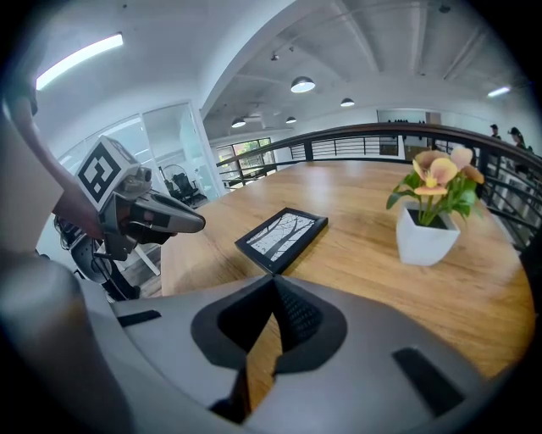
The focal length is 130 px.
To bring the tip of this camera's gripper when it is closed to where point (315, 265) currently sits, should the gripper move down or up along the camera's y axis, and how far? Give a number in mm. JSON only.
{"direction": "down", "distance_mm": 21}

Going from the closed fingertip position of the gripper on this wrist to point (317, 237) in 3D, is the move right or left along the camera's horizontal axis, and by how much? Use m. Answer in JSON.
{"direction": "right", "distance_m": 0.085}

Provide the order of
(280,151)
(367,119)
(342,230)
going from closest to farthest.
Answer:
1. (342,230)
2. (367,119)
3. (280,151)

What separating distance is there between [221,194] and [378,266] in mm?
2764

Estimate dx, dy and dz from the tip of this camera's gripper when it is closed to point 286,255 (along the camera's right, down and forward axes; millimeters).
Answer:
(28, 11, 78)

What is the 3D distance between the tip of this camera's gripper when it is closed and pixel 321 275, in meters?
0.089

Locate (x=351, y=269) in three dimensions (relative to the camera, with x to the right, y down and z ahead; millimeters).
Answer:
(104, 75, 144)

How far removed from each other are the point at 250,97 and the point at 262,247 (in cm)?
511.4

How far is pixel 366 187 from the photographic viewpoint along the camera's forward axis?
33.6cm

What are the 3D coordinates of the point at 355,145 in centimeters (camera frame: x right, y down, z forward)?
(336.5, -275.2, 430.7)

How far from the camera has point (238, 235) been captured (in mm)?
277

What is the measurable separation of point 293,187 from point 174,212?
1.302 ft

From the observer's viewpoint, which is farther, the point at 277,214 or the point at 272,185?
the point at 272,185

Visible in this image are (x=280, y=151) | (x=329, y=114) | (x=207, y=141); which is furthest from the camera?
(x=280, y=151)

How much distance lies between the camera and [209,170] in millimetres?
2320

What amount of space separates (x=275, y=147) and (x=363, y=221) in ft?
4.077

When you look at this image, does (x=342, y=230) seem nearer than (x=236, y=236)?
Yes

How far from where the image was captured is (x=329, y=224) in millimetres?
238

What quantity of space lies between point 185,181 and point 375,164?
4.744 m

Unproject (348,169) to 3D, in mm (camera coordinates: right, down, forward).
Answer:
(359, -203, 535)

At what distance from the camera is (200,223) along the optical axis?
0.172 metres

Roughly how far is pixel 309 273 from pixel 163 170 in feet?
15.969

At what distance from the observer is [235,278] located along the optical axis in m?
0.177

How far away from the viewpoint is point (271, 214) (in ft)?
1.082

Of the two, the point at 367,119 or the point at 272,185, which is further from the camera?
the point at 367,119

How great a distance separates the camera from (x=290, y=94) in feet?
12.024

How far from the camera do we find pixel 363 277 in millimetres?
130
